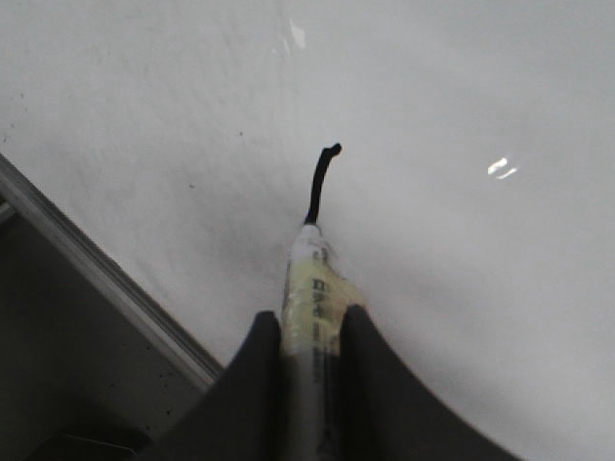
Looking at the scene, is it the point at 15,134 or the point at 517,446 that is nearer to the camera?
the point at 517,446

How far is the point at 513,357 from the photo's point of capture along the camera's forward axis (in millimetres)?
174

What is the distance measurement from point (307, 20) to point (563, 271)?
12.6 centimetres

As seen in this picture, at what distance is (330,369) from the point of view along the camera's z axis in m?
0.098

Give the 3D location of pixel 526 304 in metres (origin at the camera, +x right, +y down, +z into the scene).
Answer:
(0.076, 0.026, 0.167)

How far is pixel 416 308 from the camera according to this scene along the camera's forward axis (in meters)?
0.186

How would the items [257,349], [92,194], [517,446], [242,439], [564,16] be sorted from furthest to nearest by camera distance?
[92,194] → [517,446] → [564,16] → [257,349] → [242,439]

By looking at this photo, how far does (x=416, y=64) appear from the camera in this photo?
164 millimetres

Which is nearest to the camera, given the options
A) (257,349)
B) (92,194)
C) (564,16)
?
(257,349)

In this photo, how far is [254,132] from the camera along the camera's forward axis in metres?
0.199

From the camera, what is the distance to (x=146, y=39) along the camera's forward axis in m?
0.212

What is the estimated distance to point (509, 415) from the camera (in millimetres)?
180

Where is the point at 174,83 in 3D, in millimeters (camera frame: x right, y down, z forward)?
(-59, -65, 211)

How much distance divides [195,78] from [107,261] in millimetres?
110

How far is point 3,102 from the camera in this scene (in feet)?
0.861

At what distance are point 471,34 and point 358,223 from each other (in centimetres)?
7.7

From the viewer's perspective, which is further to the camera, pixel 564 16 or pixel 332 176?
pixel 332 176

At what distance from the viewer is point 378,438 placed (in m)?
0.067

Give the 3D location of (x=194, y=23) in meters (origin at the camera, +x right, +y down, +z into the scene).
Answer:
(-0.047, -0.086, 0.200)

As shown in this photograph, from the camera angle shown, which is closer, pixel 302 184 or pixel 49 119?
pixel 302 184

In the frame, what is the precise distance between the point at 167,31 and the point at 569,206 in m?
0.172

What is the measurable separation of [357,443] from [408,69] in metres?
0.126

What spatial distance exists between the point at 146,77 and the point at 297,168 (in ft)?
0.277
